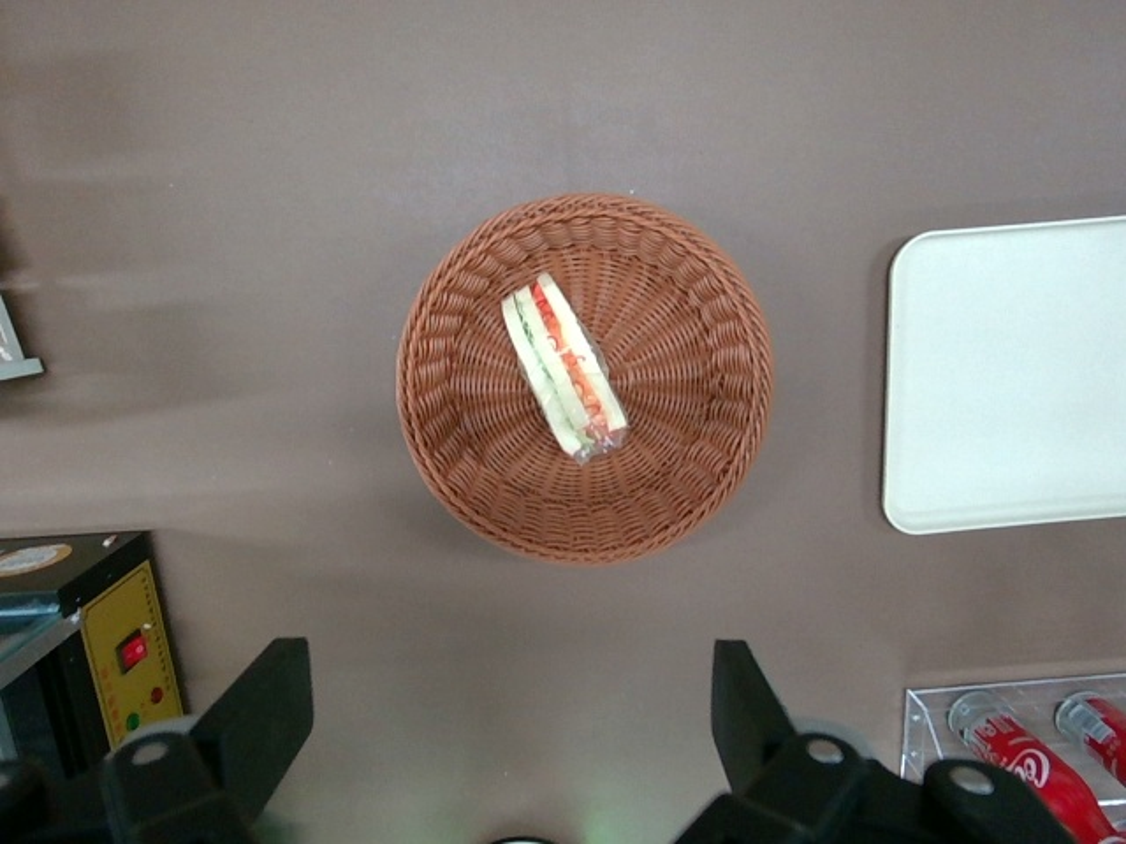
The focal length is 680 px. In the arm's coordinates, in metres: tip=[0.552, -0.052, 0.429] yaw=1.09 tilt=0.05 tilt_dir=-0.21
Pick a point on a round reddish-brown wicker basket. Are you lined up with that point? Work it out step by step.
Round reddish-brown wicker basket: pixel (458, 458)
Where the gripper would land: (541, 409)
Gap right in the picture ≈ -0.073 m
Gap up in the picture ≈ -0.055 m
Picture right, in the arm's axes = (cos(yaw), sin(yaw)) = (cos(1.09), sin(1.09)) = (0.462, 0.887)
Picture up, in the arm's axes = (-sin(yaw), cos(yaw)) = (-0.887, 0.462)
Move = gap right × picture right + gap up × picture up = -0.073 × (0.462, 0.887) + (-0.055) × (-0.887, 0.462) = (0.015, -0.090) m
New position = tip + move = (0.552, -0.052) + (0.015, -0.090) = (0.567, -0.142) m
Distance to move = √(0.015² + (-0.090)²) = 0.091 m
Lined up (within 0.02 m)? 0.091 ≥ 0.02, so no
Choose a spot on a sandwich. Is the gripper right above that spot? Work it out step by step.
Sandwich: pixel (565, 370)
Where the gripper would land: (541, 409)
Gap right in the picture ≈ 0.017 m
Gap up in the picture ≈ 0.026 m
Picture right, in the arm's axes = (cos(yaw), sin(yaw)) = (cos(1.09), sin(1.09)) = (0.462, 0.887)
Picture up, in the arm's axes = (-sin(yaw), cos(yaw)) = (-0.887, 0.462)
Move = gap right × picture right + gap up × picture up = 0.017 × (0.462, 0.887) + 0.026 × (-0.887, 0.462) = (-0.015, 0.027) m
New position = tip + move = (0.552, -0.052) + (-0.015, 0.027) = (0.537, -0.025) m
Distance to move = √((-0.015)² + 0.027²) = 0.031 m
Lined up (within 0.02 m)? 0.031 ≥ 0.02, so no
